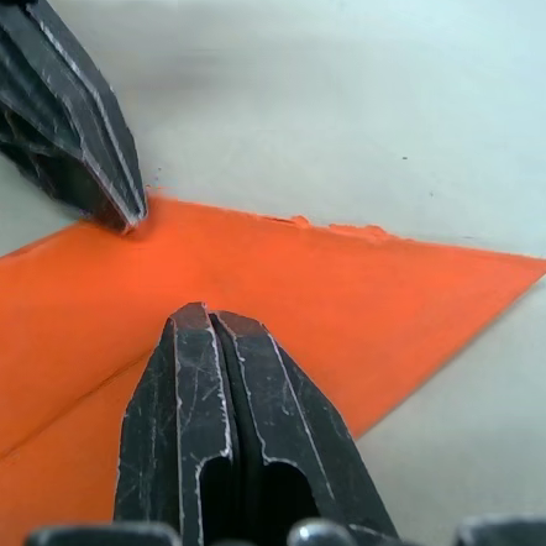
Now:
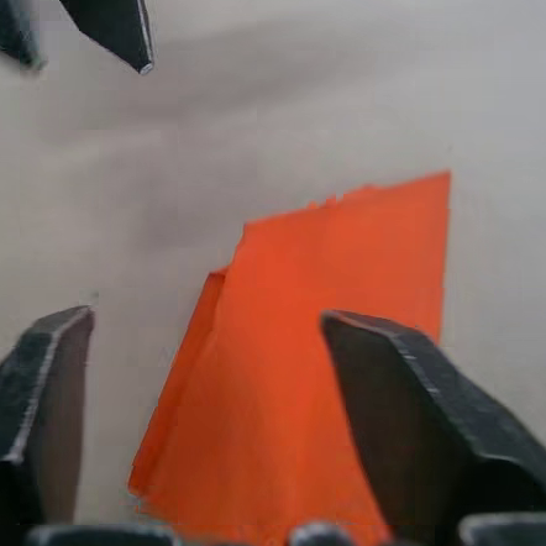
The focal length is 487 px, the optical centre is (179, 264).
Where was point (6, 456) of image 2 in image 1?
on the gripper
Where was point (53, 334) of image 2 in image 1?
on the gripper
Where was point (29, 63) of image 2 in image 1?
moved
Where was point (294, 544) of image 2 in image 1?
on the gripper
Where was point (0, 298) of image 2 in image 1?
out of view
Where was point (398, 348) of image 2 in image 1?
on the gripper
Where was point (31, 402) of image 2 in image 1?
on the gripper
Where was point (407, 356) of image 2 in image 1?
on the gripper
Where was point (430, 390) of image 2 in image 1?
on the gripper
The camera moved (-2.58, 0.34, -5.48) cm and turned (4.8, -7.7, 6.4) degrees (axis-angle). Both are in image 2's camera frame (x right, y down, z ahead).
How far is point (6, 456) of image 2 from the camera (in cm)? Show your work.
In image 1: it moves with the camera, so can't triangulate
Estimated depth ≈ 5.9 cm
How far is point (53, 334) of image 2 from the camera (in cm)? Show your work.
In image 1: it moves with the camera, so can't triangulate
Estimated depth ≈ 7.8 cm
